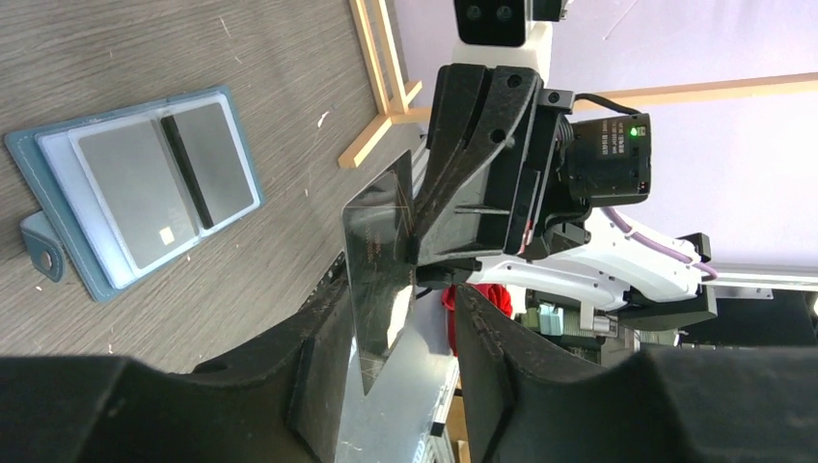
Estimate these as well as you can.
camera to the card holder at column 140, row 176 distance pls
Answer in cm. Seen from the camera, the card holder at column 140, row 176 lies at a depth of 26.2 cm.
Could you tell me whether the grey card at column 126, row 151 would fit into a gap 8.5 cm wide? Yes
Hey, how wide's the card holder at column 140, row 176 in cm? Edge to edge, the card holder at column 140, row 176 spans 10.3 cm.
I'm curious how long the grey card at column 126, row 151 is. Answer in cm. The longest side of the grey card at column 126, row 151 is approximately 8.5 cm.
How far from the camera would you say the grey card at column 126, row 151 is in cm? The grey card at column 126, row 151 appears at a camera distance of 25.3 cm.
